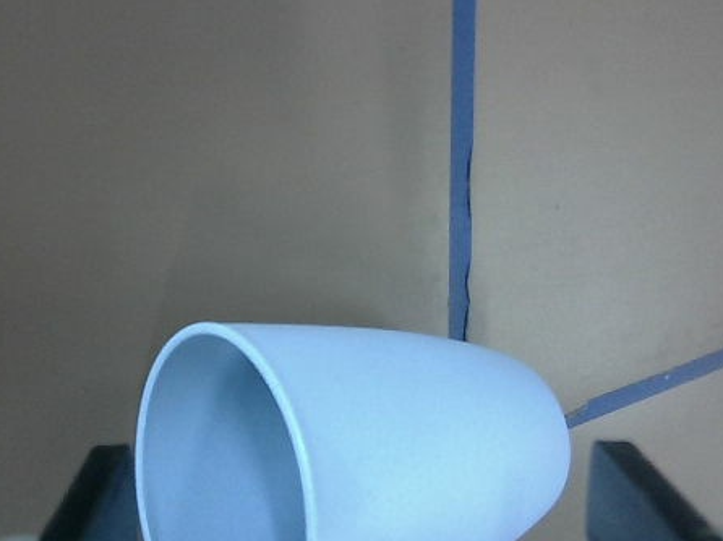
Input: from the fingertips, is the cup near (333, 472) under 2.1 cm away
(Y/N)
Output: Y
